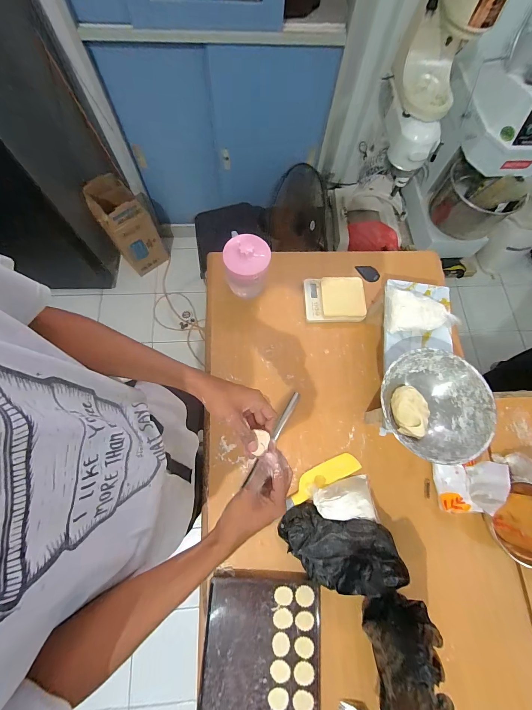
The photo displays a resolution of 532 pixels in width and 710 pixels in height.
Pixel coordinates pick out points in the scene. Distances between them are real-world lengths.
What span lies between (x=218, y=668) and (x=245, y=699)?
0.076m

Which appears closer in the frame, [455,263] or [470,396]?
[470,396]

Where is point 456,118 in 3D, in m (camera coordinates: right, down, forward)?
(0.840, -1.041, 1.280)

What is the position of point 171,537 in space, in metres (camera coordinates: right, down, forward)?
(-0.163, 0.315, 0.499)

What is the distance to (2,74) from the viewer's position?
1248mm

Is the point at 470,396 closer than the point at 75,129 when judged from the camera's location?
Yes

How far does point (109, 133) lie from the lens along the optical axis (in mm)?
1415

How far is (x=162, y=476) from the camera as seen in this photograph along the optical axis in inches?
17.07

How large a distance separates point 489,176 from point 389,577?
5.411 feet

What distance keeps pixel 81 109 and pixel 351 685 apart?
2234 millimetres

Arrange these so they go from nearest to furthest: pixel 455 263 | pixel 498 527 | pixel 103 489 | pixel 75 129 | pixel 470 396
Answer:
pixel 103 489 → pixel 470 396 → pixel 498 527 → pixel 75 129 → pixel 455 263

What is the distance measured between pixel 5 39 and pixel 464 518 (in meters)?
2.300

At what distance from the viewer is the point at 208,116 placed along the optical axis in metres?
1.299

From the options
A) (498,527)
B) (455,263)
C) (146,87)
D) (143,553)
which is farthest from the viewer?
(455,263)

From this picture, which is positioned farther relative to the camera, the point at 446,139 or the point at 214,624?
the point at 446,139

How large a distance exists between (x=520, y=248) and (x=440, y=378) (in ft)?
5.227

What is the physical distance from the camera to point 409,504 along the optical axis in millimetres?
704

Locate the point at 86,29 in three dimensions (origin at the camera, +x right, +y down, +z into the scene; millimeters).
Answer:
(-529, -960, 857)

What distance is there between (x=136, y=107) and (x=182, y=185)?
1.162ft

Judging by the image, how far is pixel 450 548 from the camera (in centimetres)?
69.5

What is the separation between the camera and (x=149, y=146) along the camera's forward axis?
1452mm

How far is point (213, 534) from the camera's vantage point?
0.403m

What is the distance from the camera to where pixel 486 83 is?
115.7cm
